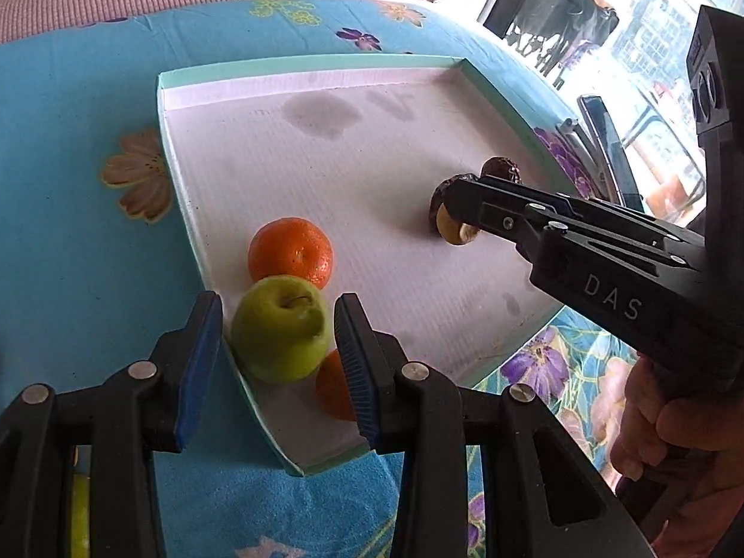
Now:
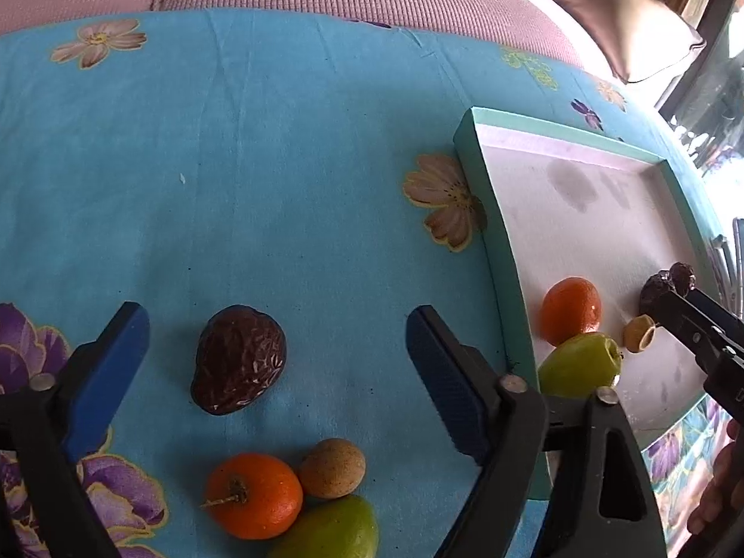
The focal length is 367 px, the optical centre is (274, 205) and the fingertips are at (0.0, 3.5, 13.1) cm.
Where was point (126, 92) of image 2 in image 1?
out of view
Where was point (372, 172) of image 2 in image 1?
[73, 169]
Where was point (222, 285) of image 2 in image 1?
out of view
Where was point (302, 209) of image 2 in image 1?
[13, 222]
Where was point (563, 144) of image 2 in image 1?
[304, 76]
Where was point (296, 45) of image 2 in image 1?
[27, 70]
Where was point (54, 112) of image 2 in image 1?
out of view
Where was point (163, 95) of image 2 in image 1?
out of view
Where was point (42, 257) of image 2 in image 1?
out of view
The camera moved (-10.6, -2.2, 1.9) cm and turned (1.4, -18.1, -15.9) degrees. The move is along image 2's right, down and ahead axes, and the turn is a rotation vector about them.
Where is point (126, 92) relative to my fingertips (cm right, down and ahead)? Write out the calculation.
Match in image 1: out of view, so can't triangulate
Depth ≈ 24.0 cm
Right of the camera ≈ -10.7 cm
Down from the camera ≈ -8.1 cm
Offset = (right, down, depth) - fingertips = (-10.7, -8.1, 24.0) - (0.0, 3.5, 13.1) = (-10.7, -11.6, 10.9) cm
Would the fingertips close on that exact spot? no
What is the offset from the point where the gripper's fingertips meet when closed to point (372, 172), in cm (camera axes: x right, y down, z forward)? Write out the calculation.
Match in image 1: (73, 169)
Lens distortion: too large to triangulate
Depth ≈ 21.4 cm
Right of the camera ≈ 5.9 cm
Down from the camera ≈ -2.0 cm
Offset = (right, down, depth) - fingertips = (5.9, -2.0, 21.4) - (0.0, 3.5, 13.1) = (5.9, -5.5, 8.3) cm
Would the fingertips close on that exact spot? no
